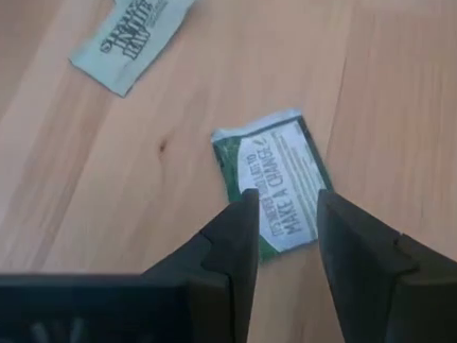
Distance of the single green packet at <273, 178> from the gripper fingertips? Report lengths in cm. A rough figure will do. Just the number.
2

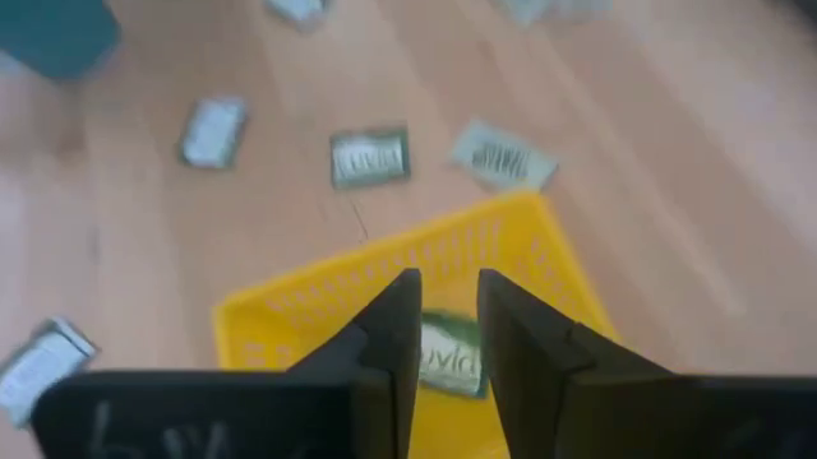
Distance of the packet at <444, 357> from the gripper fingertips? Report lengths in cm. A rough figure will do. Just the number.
10

